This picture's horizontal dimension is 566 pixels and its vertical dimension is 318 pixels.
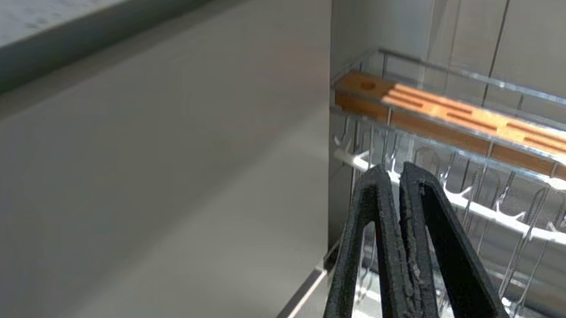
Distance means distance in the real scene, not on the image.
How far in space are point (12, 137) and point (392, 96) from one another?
1.503 ft

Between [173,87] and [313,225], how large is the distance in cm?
26.6

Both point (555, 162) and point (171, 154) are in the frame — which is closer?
point (171, 154)

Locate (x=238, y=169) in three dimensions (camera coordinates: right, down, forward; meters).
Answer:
(-0.033, 0.009, 0.367)

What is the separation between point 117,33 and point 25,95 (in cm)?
5.6

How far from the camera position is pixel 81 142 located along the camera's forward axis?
0.252m

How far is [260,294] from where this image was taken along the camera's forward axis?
1.504 feet

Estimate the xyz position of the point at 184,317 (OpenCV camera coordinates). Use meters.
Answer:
(-0.074, 0.120, 0.370)

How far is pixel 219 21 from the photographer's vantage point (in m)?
0.304

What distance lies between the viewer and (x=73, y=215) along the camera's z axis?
0.261 metres

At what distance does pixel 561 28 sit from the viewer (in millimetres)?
607

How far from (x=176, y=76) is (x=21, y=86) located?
8.2 centimetres

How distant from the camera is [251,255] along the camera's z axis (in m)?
0.424

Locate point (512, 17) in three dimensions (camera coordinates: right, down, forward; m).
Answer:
(0.306, -0.191, 0.635)

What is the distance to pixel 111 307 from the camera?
0.304 meters

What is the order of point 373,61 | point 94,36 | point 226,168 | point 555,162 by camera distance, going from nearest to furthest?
point 94,36 < point 226,168 < point 555,162 < point 373,61

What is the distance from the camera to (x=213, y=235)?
14.49 inches

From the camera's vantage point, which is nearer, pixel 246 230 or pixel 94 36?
pixel 94 36

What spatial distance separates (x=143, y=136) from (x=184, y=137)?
0.104ft

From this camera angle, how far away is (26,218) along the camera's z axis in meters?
0.240

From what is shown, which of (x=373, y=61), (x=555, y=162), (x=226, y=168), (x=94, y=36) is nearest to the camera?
(x=94, y=36)

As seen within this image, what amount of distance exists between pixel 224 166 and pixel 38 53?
0.485 feet
